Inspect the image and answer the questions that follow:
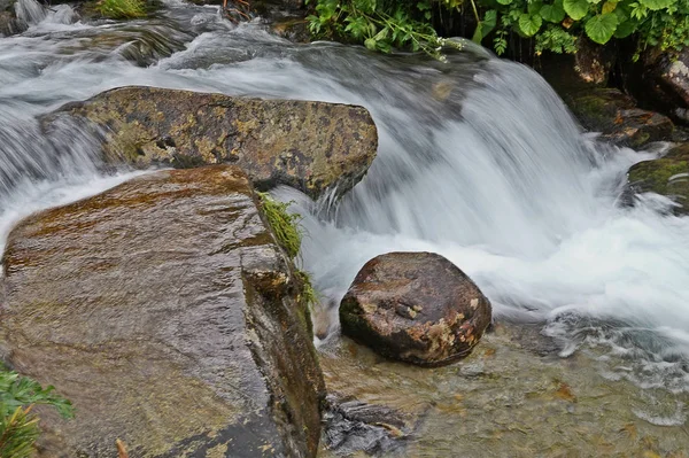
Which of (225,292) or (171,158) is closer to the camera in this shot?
(225,292)

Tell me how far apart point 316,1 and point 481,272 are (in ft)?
14.8

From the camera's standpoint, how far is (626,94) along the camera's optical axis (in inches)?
288

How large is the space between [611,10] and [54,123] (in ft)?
17.3

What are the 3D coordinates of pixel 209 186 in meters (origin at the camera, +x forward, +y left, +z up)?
(3.35, 0.68, 0.22)

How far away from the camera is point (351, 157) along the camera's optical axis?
176 inches

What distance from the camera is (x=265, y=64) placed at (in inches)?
246

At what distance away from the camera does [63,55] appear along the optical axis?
5891 millimetres

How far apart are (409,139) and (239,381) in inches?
143

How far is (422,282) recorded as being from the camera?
3.83 m

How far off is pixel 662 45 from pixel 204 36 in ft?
15.7

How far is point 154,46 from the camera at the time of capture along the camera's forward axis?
637cm

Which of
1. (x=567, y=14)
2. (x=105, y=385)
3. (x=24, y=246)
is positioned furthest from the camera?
(x=567, y=14)

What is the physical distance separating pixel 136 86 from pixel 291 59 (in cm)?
208

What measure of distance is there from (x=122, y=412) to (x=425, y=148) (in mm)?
3891

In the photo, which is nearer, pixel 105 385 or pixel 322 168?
pixel 105 385

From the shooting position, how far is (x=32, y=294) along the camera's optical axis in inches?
105

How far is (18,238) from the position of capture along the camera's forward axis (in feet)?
10.1

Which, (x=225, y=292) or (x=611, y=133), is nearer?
(x=225, y=292)

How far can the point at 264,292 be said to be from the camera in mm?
2789

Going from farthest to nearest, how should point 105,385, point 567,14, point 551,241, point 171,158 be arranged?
1. point 567,14
2. point 551,241
3. point 171,158
4. point 105,385

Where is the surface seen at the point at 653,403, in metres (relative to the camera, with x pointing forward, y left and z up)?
(3.41, -1.60, -0.90)

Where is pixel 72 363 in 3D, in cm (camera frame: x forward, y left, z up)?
(235, 97, -48)
